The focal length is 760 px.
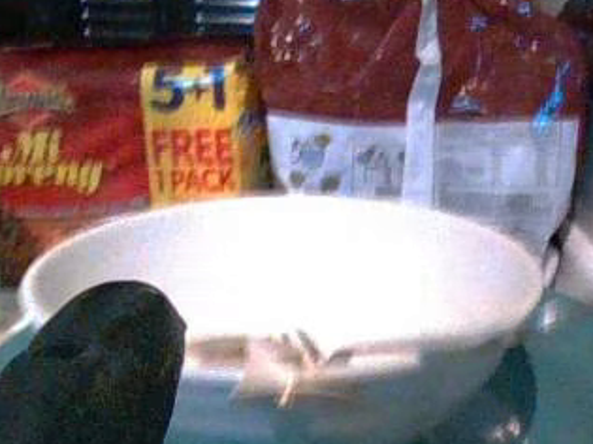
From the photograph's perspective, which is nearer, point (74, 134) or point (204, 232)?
point (204, 232)

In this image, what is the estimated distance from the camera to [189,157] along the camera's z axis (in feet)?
1.283

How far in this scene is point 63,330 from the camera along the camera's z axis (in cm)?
8.3

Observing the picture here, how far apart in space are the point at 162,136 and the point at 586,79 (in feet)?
0.676

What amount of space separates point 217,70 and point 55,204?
0.356 ft

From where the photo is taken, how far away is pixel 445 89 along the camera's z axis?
1.165 ft

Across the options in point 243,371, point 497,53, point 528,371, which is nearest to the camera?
point 243,371

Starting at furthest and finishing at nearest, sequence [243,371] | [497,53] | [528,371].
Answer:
[497,53], [528,371], [243,371]

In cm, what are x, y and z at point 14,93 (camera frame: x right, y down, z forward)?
(-13.9, -6.3, 39.2)

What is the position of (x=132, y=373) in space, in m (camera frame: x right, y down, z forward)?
(-0.018, 0.016, 0.083)

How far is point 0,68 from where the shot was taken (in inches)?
15.60

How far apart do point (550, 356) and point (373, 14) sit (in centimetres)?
17.9

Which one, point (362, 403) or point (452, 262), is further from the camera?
point (452, 262)

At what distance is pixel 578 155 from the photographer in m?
0.354

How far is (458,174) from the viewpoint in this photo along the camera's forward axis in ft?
1.191

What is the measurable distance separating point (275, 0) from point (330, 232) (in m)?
0.136

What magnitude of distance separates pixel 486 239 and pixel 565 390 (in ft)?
0.197

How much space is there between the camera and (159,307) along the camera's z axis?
9.5 centimetres

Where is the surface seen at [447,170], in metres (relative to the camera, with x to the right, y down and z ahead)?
(0.073, -0.025, 0.364)

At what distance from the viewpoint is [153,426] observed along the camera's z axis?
90 millimetres

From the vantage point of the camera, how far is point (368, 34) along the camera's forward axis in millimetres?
359

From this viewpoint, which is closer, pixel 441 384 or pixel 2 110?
pixel 441 384

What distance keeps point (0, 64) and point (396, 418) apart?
302mm
